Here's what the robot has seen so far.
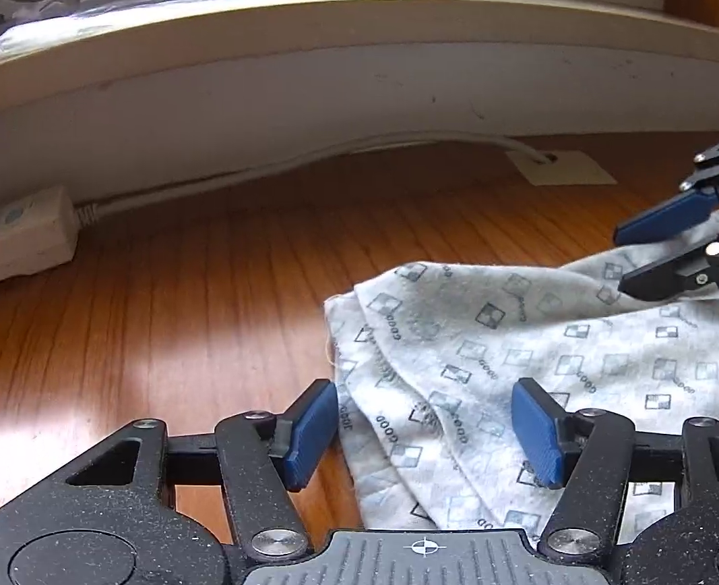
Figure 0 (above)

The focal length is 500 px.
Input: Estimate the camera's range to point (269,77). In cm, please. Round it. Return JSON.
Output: {"result_cm": 30}
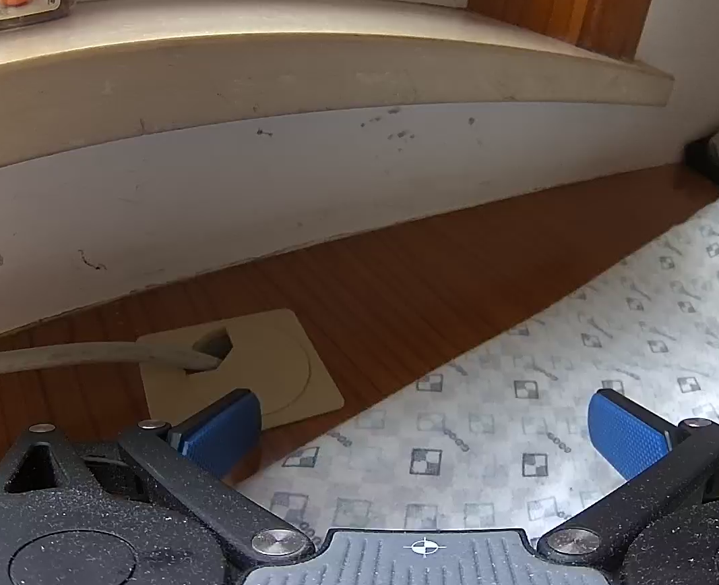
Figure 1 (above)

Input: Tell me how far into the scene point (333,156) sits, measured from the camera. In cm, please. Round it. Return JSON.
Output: {"result_cm": 23}
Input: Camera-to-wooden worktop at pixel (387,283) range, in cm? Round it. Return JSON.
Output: {"result_cm": 24}
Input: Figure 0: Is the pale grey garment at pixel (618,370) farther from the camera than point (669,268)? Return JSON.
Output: {"result": false}
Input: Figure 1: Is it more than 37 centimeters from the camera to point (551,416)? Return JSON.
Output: {"result": false}
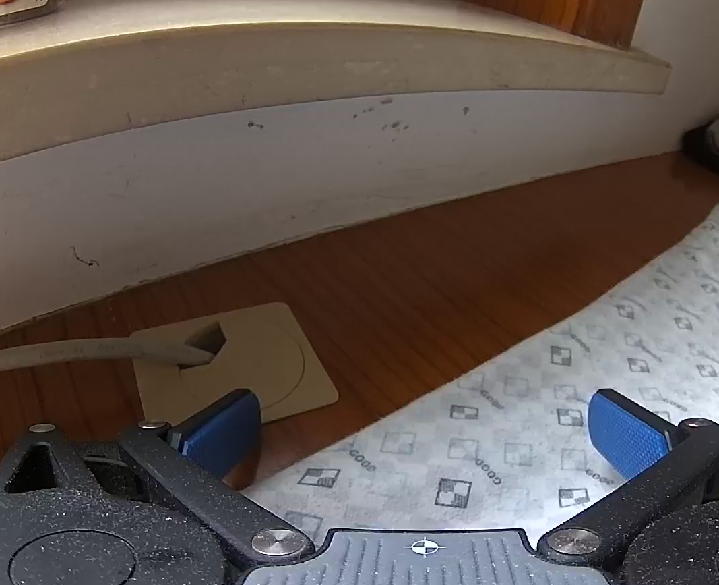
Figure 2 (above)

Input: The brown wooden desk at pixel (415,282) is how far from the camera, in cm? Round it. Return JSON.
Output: {"result_cm": 23}
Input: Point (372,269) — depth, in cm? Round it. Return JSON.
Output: {"result_cm": 24}
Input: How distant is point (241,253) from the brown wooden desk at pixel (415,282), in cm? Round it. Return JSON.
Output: {"result_cm": 8}
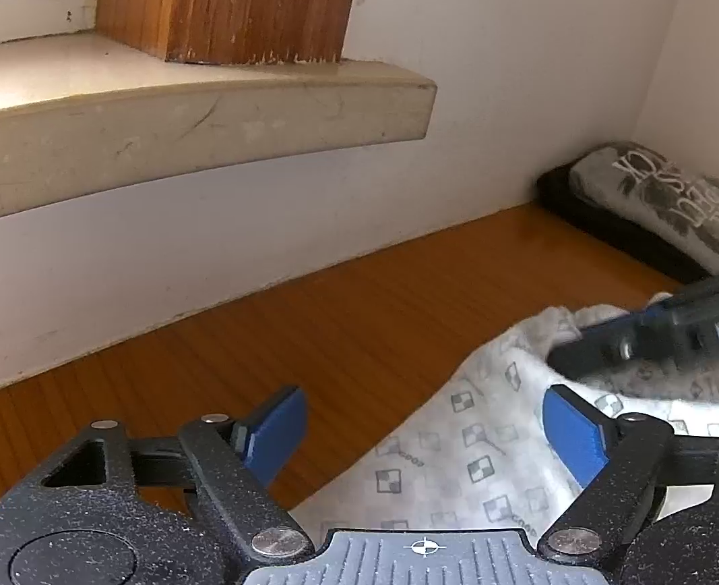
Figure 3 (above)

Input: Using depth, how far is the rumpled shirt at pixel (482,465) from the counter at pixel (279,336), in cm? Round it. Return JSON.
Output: {"result_cm": 11}
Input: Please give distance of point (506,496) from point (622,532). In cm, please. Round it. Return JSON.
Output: {"result_cm": 10}
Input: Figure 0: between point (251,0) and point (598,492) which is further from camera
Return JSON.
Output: {"result": "point (251,0)"}
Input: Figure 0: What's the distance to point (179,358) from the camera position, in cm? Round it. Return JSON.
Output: {"result_cm": 19}
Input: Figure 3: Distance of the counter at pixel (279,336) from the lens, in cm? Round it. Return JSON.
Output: {"result_cm": 22}
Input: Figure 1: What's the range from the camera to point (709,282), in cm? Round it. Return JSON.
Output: {"result_cm": 24}
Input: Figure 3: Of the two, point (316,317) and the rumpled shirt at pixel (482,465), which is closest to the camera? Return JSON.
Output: {"result": "rumpled shirt at pixel (482,465)"}
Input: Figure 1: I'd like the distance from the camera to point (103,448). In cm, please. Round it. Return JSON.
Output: {"result_cm": 9}
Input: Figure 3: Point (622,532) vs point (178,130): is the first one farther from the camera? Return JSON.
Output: {"result": false}
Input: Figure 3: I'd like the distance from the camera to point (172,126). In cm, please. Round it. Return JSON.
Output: {"result_cm": 13}
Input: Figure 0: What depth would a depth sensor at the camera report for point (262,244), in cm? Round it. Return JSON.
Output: {"result_cm": 26}
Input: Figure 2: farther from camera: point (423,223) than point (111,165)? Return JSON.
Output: {"result": true}
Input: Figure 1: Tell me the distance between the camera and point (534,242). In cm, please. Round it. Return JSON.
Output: {"result_cm": 29}
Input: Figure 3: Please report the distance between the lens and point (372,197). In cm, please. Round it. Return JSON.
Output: {"result_cm": 28}
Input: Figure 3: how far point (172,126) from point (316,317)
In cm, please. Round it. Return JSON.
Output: {"result_cm": 13}
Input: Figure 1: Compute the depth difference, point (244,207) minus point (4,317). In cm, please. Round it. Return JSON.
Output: {"result_cm": 5}
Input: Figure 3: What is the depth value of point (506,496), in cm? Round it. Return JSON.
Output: {"result_cm": 15}
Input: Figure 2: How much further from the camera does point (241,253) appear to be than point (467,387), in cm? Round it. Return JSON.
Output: {"result_cm": 6}
